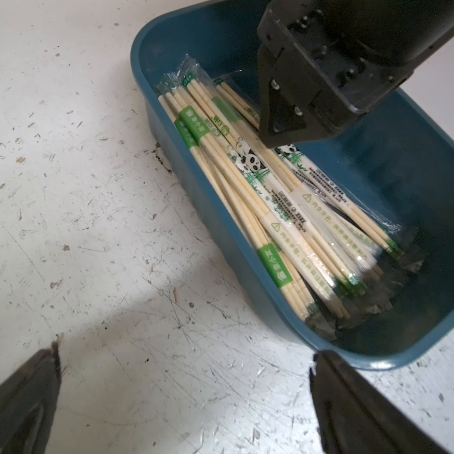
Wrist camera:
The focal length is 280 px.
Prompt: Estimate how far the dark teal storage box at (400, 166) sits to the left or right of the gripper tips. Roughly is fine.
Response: Right: 16 cm.

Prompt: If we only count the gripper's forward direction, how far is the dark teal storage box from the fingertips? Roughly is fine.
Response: 14 cm.

